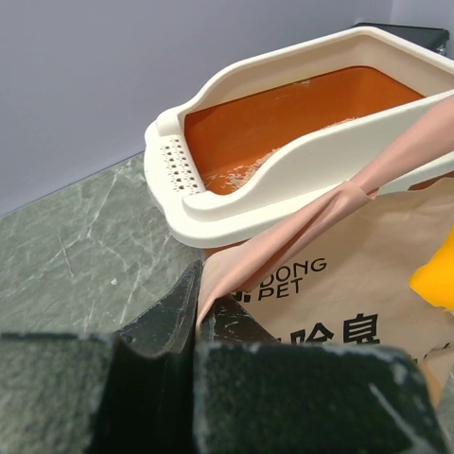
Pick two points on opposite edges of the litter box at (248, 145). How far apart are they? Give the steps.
Actual size ≈ 37.4 cm
Endpoints: (155, 202), (415, 45)
Size in pixels = √((415 − 155)² + (202 − 45)²) = 304 px
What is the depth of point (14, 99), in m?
0.580
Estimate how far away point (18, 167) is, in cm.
63.8
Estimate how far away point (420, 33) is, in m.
0.750
